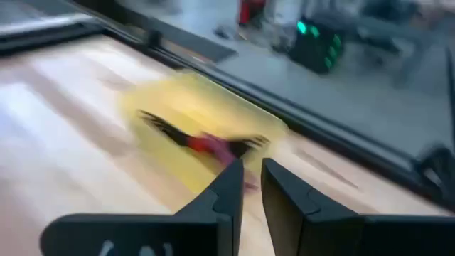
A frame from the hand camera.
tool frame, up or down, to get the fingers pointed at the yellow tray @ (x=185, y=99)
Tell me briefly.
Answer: It's down in the gripper's frame.
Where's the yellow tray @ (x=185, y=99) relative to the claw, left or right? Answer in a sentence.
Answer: To center on the yellow tray, the arm must translate left.
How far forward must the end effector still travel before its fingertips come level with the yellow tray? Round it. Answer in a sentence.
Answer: Only counting the approach direction, the yellow tray is forward of the fingertip plane by 0.28 m.
